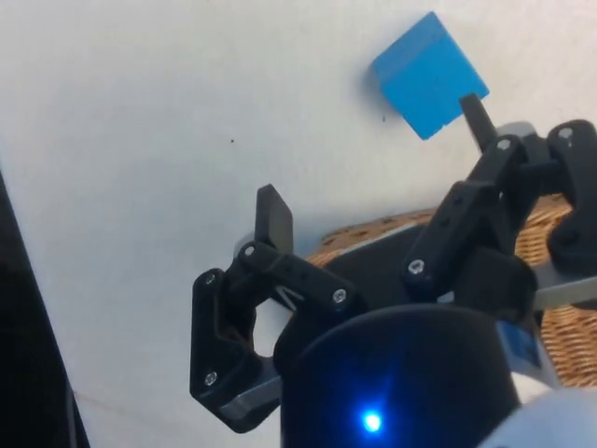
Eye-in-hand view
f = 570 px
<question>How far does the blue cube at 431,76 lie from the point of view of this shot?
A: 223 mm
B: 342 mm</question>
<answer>B</answer>
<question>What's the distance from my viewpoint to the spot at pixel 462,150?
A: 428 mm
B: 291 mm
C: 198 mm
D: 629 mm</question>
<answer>A</answer>
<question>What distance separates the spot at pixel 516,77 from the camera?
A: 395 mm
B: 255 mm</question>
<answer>A</answer>
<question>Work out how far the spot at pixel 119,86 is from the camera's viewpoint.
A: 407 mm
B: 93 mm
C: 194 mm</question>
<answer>A</answer>
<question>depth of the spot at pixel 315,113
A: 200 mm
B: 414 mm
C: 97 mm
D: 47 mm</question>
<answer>B</answer>
